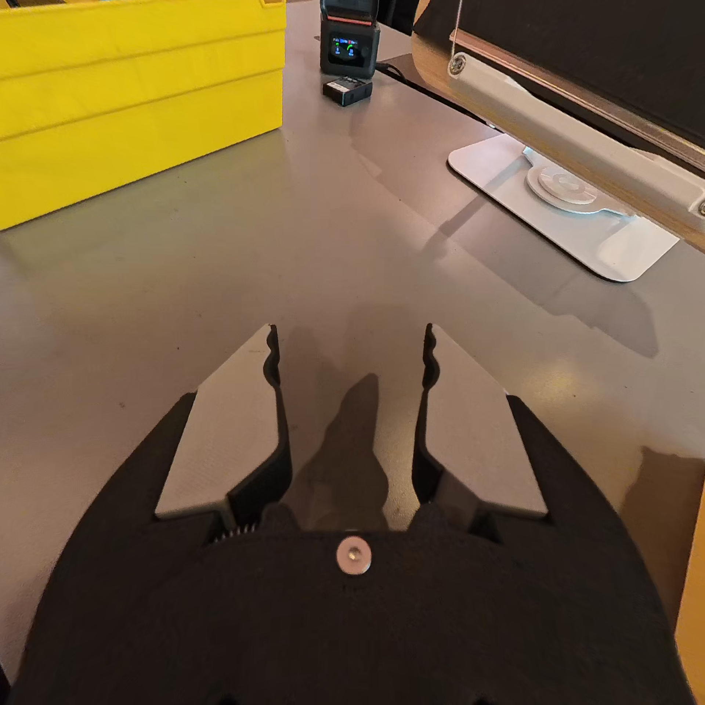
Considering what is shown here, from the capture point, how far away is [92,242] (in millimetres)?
215

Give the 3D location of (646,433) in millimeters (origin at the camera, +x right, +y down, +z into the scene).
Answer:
(191, 53, 192)

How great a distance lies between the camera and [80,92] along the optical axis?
18.9 cm

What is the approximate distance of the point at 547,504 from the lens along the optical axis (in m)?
0.062

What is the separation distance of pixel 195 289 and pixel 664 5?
32.9 centimetres

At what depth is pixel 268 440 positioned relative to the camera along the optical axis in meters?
0.075

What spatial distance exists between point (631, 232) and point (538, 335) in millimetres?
193

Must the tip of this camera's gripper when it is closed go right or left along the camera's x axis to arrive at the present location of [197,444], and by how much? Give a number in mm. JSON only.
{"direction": "left", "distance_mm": 38}

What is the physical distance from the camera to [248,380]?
0.095 metres

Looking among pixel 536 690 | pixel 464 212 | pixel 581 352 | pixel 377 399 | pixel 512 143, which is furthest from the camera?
pixel 512 143

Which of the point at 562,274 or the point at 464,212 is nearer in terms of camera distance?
the point at 562,274

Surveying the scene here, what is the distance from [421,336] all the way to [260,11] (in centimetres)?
28.4

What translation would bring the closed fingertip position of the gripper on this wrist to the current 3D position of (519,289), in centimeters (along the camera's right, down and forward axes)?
(13.8, -3.8, 9.1)

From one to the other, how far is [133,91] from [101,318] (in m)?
0.165

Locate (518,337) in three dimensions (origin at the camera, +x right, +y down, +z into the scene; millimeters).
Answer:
(123, -11, 219)

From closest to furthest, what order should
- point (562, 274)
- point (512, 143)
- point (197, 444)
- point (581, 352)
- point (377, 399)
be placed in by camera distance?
1. point (197, 444)
2. point (377, 399)
3. point (581, 352)
4. point (562, 274)
5. point (512, 143)

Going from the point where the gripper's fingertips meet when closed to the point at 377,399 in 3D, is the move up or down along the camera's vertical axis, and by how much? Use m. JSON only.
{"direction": "down", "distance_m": 0.043}

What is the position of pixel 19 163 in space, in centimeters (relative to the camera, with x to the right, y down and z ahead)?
(-21.5, -12.2, 19.1)

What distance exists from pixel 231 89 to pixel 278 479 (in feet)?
1.085

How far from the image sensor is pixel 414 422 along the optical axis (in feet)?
0.581

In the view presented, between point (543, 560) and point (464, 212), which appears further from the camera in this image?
point (464, 212)

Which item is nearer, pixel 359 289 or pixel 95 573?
pixel 95 573

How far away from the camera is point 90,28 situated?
0.174 meters

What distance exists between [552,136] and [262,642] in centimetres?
28.6

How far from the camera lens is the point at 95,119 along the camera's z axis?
0.667 ft

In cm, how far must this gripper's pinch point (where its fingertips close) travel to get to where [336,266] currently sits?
9.7

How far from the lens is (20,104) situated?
0.570ft
